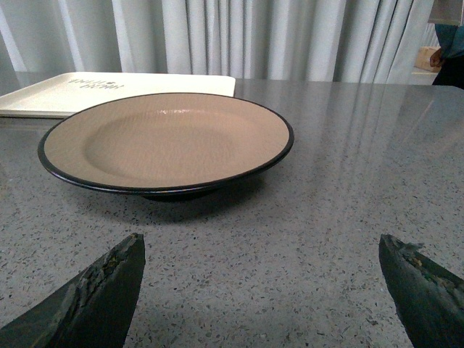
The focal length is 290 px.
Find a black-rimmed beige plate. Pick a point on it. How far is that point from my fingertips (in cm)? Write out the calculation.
Where the fingertips would meet: pixel (254, 242), depth: about 10.0 cm
Black-rimmed beige plate: pixel (170, 140), depth: about 31.1 cm
Ahead = object depth - fingertip depth = 31.1 - 10.0 = 21.1 cm
Right of the fingertips: about -7.4 cm
Down from the fingertips: about -6.3 cm
Straight-line distance = sqrt(ahead^2 + right^2 + down^2) = sqrt(21.1^2 + (-7.4)^2 + (-6.3)^2) = 23.2 cm
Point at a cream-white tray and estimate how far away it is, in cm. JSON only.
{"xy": [102, 90], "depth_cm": 57.4}
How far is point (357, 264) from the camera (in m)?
0.191
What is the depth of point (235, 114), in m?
0.329
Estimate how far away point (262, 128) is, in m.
0.293
